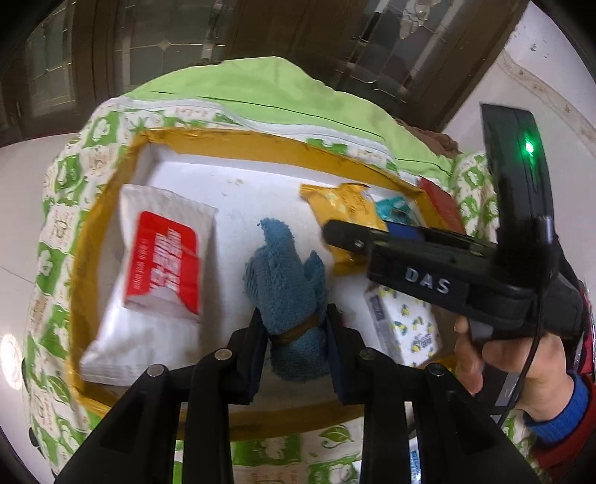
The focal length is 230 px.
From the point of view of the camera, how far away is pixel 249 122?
20.1 centimetres

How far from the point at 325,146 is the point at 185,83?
17.6cm

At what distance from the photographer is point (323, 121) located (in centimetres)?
22.4

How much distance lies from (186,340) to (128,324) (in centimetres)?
2.7

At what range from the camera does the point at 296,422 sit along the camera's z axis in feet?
0.281

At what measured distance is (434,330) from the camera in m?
0.162

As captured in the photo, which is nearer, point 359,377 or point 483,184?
point 359,377

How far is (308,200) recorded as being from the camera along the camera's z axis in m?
0.182

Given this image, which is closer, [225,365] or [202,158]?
[225,365]

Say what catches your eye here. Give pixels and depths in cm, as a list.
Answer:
- cracker packet (345,209): 16.8 cm
- rolled blue towel (289,283): 9.3 cm
- white-and-red wipes pack (157,268): 9.4 cm

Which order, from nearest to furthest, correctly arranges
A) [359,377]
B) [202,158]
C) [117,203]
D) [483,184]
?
[359,377], [117,203], [202,158], [483,184]

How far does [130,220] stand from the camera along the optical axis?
0.326ft

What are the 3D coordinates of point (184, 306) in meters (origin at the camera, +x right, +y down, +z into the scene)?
(-0.052, 0.026, 0.095)

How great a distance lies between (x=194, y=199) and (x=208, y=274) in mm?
61

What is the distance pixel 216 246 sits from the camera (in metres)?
0.154

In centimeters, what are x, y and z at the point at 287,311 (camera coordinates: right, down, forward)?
(-0.4, 2.5, 9.2)

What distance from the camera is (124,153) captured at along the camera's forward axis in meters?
0.117

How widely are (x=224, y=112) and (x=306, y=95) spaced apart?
114 millimetres
